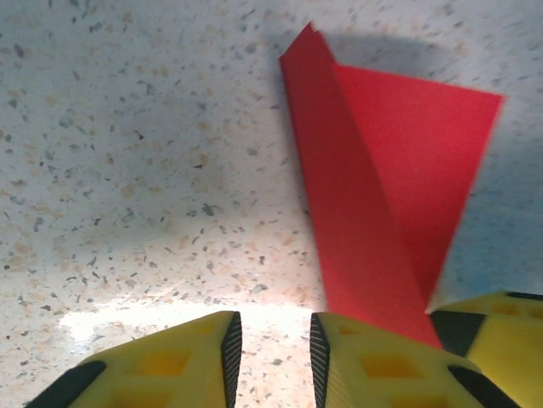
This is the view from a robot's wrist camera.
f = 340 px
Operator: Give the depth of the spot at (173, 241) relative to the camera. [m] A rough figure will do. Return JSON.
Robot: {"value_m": 0.12}
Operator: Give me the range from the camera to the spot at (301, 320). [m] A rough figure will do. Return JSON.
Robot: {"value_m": 0.14}
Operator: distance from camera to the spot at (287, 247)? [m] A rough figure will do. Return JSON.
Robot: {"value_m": 0.13}
